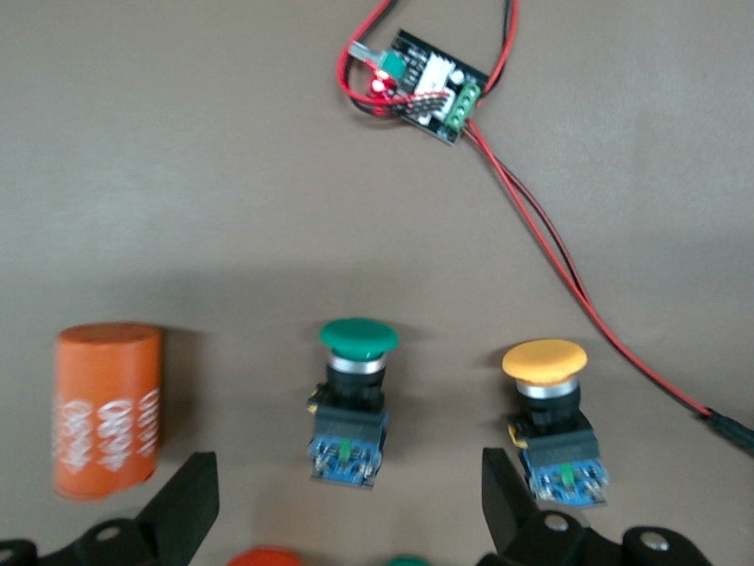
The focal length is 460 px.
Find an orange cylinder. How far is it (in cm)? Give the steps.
Location: (107, 410)
Opposite edges: (106, 497), (109, 324)
Size in the image = √((109 - 106)² + (497 - 324)²) = 173 px
True size ≈ 8.7 cm
Depth = focal length × true size / size in the image = 460 × 8.7 / 173 = 23.1 cm
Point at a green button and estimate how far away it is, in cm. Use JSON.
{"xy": [351, 406], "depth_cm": 22.2}
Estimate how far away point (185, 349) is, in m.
0.252
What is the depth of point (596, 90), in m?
0.218
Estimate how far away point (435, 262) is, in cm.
23.5
